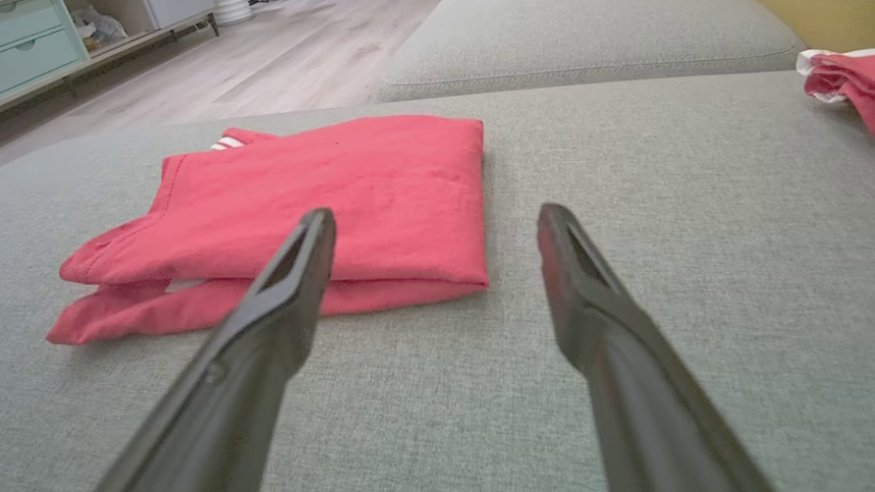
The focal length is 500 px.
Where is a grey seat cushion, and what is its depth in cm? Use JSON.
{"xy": [865, 311], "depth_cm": 19.0}
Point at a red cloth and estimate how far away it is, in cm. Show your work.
Pixel: (390, 168)
Endpoints: (83, 244), (482, 199)
Size in the image = √((482 − 83)² + (244 − 199)²) = 402 px
Physical size ≈ 21.5 cm
Depth = focal length × physical size / size in the image = 500 × 21.5 / 402 = 26.7 cm
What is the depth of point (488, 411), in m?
0.18
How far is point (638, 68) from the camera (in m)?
0.58
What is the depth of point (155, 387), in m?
0.22
